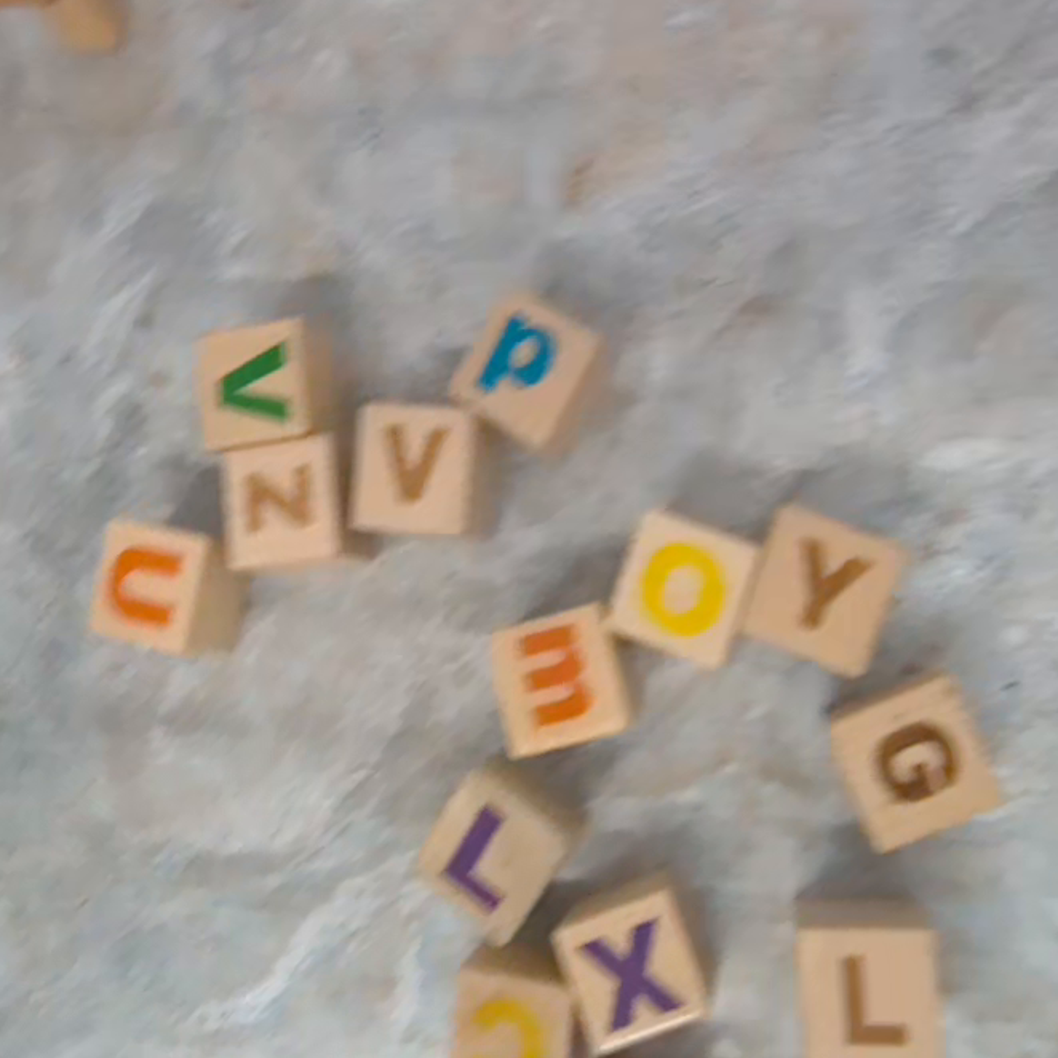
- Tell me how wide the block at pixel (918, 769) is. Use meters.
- 0.031 m
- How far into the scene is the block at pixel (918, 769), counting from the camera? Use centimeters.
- 24.5 cm
